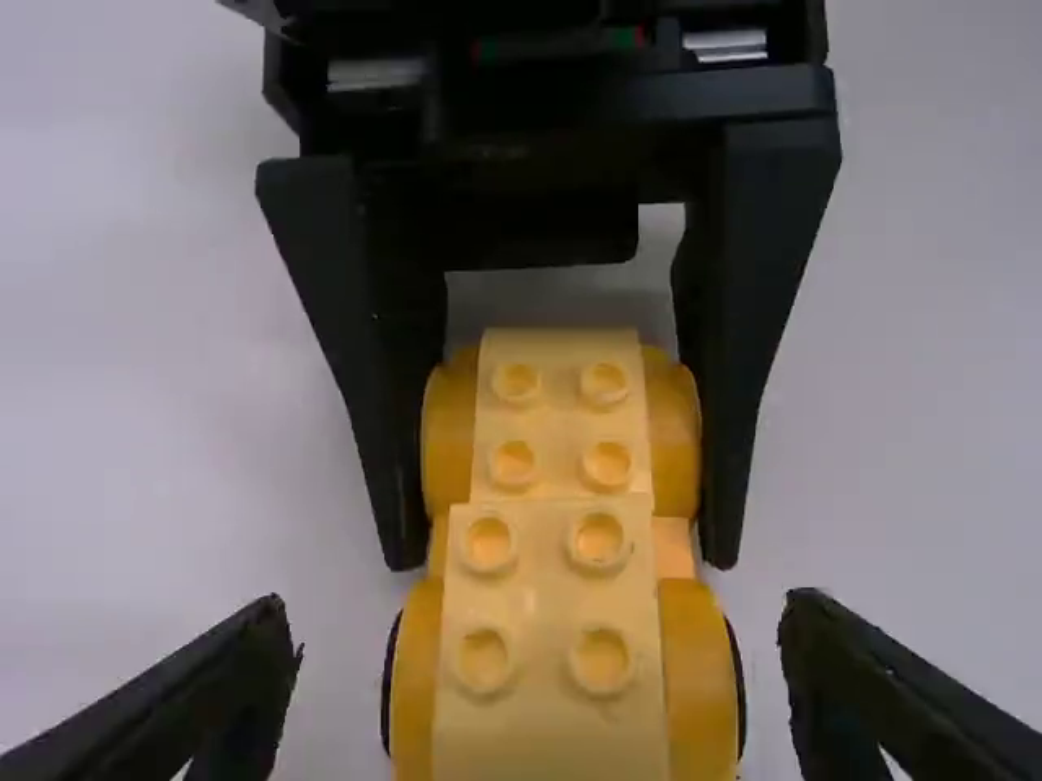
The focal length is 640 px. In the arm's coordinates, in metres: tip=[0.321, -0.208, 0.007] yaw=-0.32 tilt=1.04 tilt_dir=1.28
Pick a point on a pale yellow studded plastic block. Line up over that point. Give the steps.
Pale yellow studded plastic block: pixel (551, 695)
Going straight down, the gripper lands at: (538, 628)
Offset right in the picture ≈ 0.002 m
Offset up in the picture ≈ -0.009 m
Picture right, in the arm's axes = (cos(yaw), sin(yaw)) = (cos(-0.32), sin(-0.32)) = (0.949, -0.315)
Picture up, in the arm's axes = (-sin(yaw), cos(yaw)) = (0.315, 0.949)
Move = offset right × picture right + offset up × picture up = 0.002 × (0.949, -0.315) + (-0.009) × (0.315, 0.949) = (-0.001, -0.009) m
Target = tip + move = (0.321, -0.208) + (-0.001, -0.009) = (0.320, -0.217) m
Length of the move = √((-0.001)² + (-0.009)²) = 0.009 m
Lined up before the move (within 0.02 m)? 0.009 < 0.02, so yes
